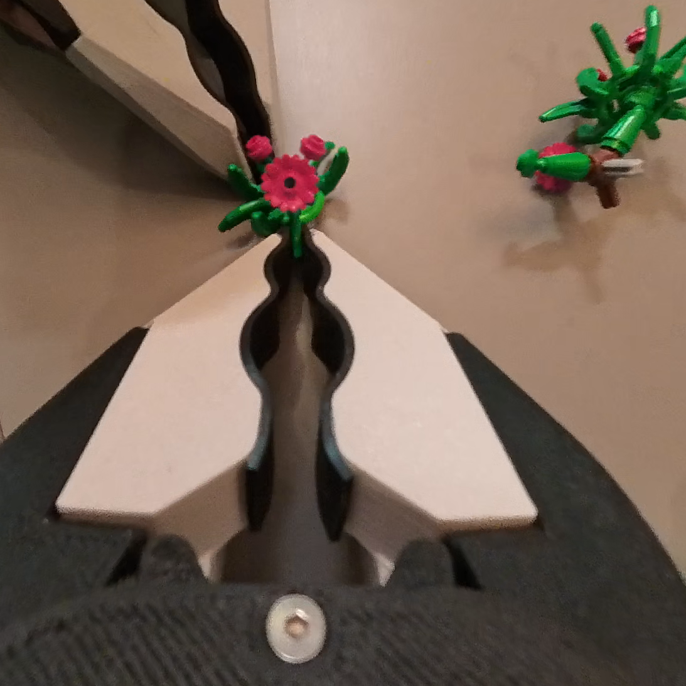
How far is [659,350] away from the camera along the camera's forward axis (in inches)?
6.06

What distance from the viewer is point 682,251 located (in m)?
0.158

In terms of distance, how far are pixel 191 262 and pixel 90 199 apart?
0.042 m

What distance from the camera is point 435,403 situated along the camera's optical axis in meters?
0.084

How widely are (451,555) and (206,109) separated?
118 millimetres

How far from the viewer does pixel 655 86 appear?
5.40 inches

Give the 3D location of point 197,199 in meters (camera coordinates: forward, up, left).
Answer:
(0.157, 0.049, 0.049)

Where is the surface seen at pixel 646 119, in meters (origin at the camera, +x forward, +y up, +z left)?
(0.142, 0.065, -0.083)

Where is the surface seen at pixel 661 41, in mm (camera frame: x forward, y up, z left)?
(169, 105, -107)

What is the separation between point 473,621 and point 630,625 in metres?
0.018

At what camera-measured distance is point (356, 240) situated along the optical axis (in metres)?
0.157

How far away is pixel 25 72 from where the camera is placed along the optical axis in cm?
16.2

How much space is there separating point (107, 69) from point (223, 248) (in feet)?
0.198

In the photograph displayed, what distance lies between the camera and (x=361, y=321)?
98 millimetres

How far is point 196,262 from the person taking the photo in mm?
154

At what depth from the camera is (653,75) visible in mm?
135
